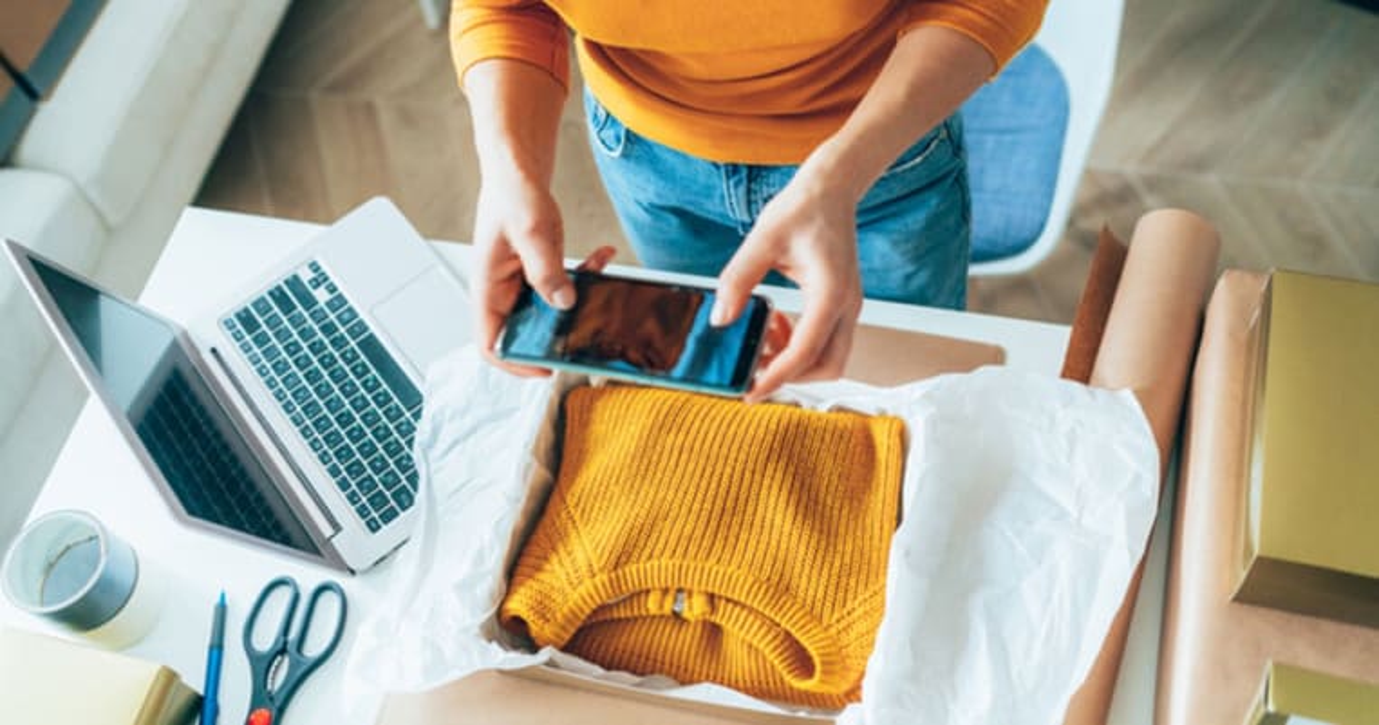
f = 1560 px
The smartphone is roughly 6.5 centimetres across.
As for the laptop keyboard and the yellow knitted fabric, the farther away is the laptop keyboard.
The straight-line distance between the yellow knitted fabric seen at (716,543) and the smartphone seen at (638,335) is 14.7 centimetres.
